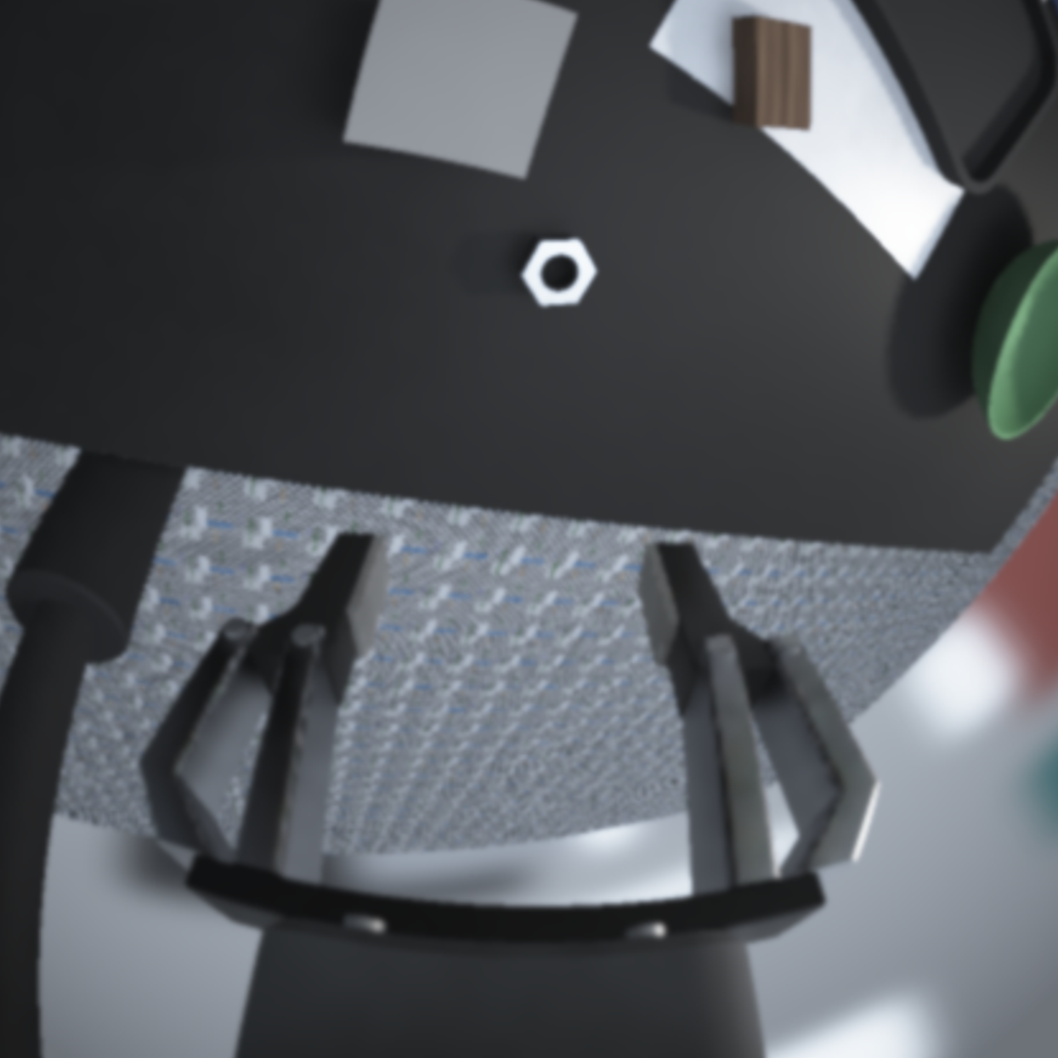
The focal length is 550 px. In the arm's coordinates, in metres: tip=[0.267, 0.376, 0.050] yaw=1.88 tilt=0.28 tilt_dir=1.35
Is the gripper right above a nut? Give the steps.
Nut: pixel (559, 286)
Going straight down, the gripper lands at: (450, 344)
Error right in the picture ≈ 0.045 m
Error up in the picture ≈ 0.026 m
Picture right, in the arm's axes = (cos(yaw), sin(yaw)) = (cos(1.88), sin(1.88)) = (-0.304, 0.953)
Picture up, in the arm's axes = (-sin(yaw), cos(yaw)) = (-0.953, -0.304)
Move = error right * picture right + error up * picture up = 0.045 * (-0.304, 0.953) + 0.026 * (-0.953, -0.304) = (-0.038, 0.035) m
Goal = tip + move = (0.267, 0.376) + (-0.038, 0.035) = (0.229, 0.411) m
Distance to move = sqrt((-0.038)^2 + 0.035^2) = 0.052 m
Lined up (within 0.02 m)? 0.052 >= 0.02, so no
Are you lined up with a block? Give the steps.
Block: pixel (457, 70)
Going straight down, the gripper lands at: (450, 344)
Error right in the picture ≈ -0.003 m
Error up in the picture ≈ 0.109 m
Picture right, in the arm's axes = (cos(yaw), sin(yaw)) = (cos(1.88), sin(1.88)) = (-0.304, 0.953)
Picture up, in the arm's axes = (-sin(yaw), cos(yaw)) = (-0.953, -0.304)
Move = error right * picture right + error up * picture up = -0.003 * (-0.304, 0.953) + 0.109 * (-0.953, -0.304) = (-0.103, -0.036) m
Goal = tip + move = (0.267, 0.376) + (-0.103, -0.036) = (0.164, 0.340) m
Distance to move = sqrt((-0.103)^2 + (-0.036)^2) = 0.109 m
Lined up (within 0.02 m)? 0.109 >= 0.02, so no
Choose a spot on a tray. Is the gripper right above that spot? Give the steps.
Tray: pixel (929, 16)
Going straight down, the gripper lands at: (450, 344)
Error right in the picture ≈ 0.241 m
Error up in the picture ≈ 0.192 m
Picture right, in the arm's axes = (cos(yaw), sin(yaw)) = (cos(1.88), sin(1.88)) = (-0.304, 0.953)
Picture up, in the arm's axes = (-sin(yaw), cos(yaw)) = (-0.953, -0.304)
Move = error right * picture right + error up * picture up = 0.241 * (-0.304, 0.953) + 0.192 * (-0.953, -0.304) = (-0.256, 0.171) m
Goal = tip + move = (0.267, 0.376) + (-0.256, 0.171) = (0.011, 0.547) m
Distance to move = sqrt((-0.256)^2 + 0.171^2) = 0.308 m
Lined up (within 0.02 m)? 0.308 >= 0.02, so no
